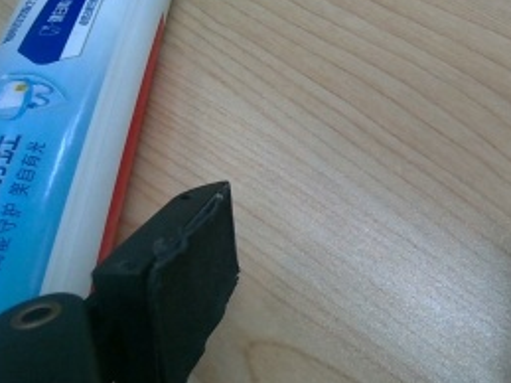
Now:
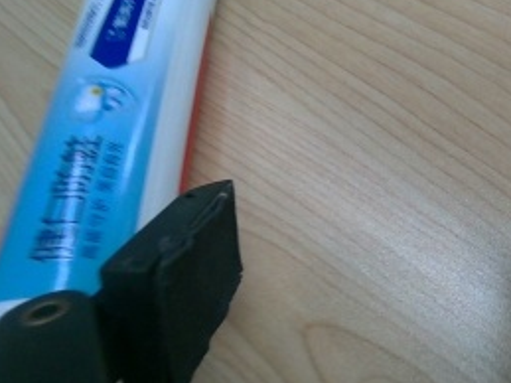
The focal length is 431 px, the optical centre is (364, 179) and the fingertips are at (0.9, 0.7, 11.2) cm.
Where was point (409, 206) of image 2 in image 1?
[364, 214]
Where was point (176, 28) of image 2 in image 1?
[121, 26]
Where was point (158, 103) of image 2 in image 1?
[94, 102]
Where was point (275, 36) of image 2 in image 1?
[231, 39]
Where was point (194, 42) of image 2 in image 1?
[141, 41]
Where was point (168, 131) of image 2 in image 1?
[103, 132]
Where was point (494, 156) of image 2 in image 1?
[454, 163]
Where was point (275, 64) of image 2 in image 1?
[230, 67]
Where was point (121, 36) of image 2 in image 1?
[55, 32]
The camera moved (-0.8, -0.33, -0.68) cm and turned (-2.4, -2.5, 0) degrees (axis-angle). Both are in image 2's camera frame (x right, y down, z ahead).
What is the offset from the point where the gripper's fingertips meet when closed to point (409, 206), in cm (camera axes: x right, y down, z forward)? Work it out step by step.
Match in image 1: (364, 214)
Lens distortion: small
Corrected for the turn = (364, 214) rotated by (2.4, 2.5, 0) degrees = (383, 196)
Parallax in x = 383 - 409 = -26 px
Pixels from centre = 383 - 364 = 19 px
Depth = (focal length × move right - pixels from centre × move ahead) / parallax = (431 × (-0.8) - 19 × (-0.68)) / (-26) = (-344.8 - (-12.92)) / (-26) = -331.88 / (-26) = 12.8 cm
Right of the camera = (x - centre x) × depth / focal length = (409 - 364) × 12.8 / 431 = 1.3 cm
Down from the camera = (y - centre y) × depth / focal length = (206 - 179) × 12.8 / 431 = 0.8 cm
Offset = (right, down, depth) - fingertips = (1.3, 0.8, 12.8) - (0.9, 0.7, 11.2) = (0.4, 0.1, 1.6) cm
Would the fingertips close on that exact spot? maybe
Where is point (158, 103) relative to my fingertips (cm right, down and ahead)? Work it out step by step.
Match in image 1: (94, 102)
Lens distortion: small
Corrected for the turn = (94, 102) rotated by (2.4, 2.5, 0) degrees = (117, 85)
Parallax in x = 117 - 158 = -41 px
Pixels from centre = 117 - 364 = -247 px
Depth = (focal length × move right - pixels from centre × move ahead) / parallax = (431 × (-0.8) - (-247) × (-0.68)) / (-41) = (-344.8 - 167.96) / (-41) = -512.76 / (-41) = 12.5 cm
Right of the camera = (x - centre x) × depth / focal length = (158 - 364) × 12.5 / 431 = -6.0 cm
Down from the camera = (y - centre y) × depth / focal length = (103 - 179) × 12.5 / 431 = -2.2 cm
Offset = (right, down, depth) - fingertips = (-6.0, -2.2, 12.5) - (0.9, 0.7, 11.2) = (-6.9, -2.9, 1.3) cm
Would the fingertips close on that exact spot? no
